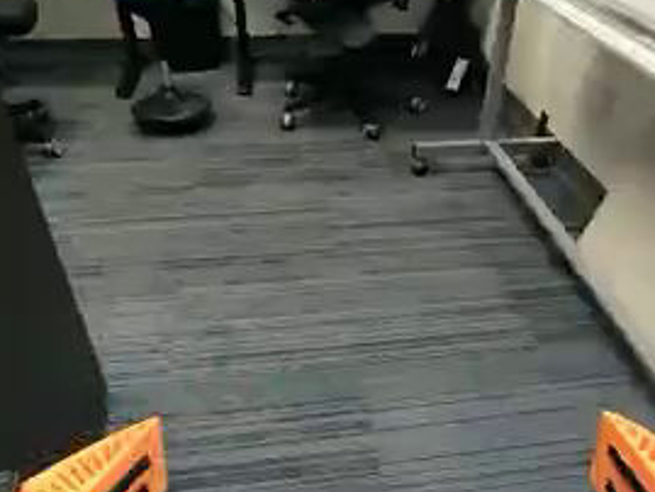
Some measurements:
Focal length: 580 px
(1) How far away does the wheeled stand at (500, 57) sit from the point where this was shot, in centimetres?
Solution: Roughly 202.1 centimetres.
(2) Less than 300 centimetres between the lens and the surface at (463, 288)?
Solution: Yes.
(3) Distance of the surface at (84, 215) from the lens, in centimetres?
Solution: Roughly 199.9 centimetres.
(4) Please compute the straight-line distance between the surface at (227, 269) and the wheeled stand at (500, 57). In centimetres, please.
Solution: Roughly 117.0 centimetres.
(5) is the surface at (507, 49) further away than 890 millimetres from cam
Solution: Yes.
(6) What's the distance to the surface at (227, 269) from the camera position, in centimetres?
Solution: Roughly 174.3 centimetres.
